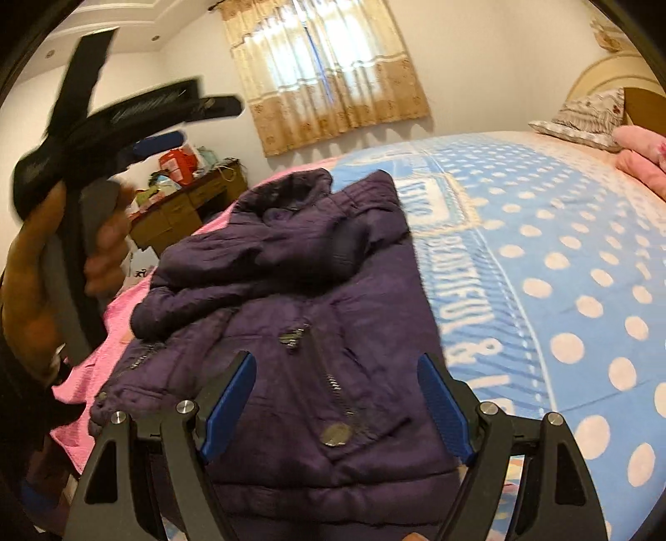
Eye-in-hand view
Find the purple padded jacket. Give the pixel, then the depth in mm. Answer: (316,316), 206 millimetres
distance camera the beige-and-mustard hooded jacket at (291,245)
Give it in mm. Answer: not in this picture
